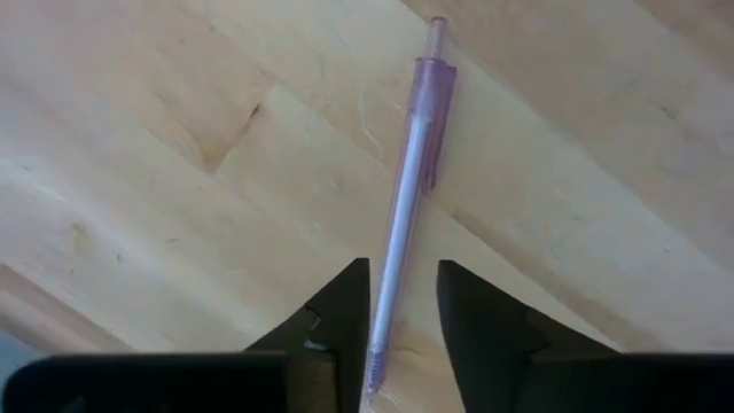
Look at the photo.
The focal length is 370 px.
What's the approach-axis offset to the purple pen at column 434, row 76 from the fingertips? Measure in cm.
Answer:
About 4.6 cm.
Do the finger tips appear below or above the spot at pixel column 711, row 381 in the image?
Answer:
Above.
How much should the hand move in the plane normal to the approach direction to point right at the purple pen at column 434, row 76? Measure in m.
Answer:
0.013 m right; 0.055 m up.
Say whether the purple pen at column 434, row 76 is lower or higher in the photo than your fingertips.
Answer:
Higher.
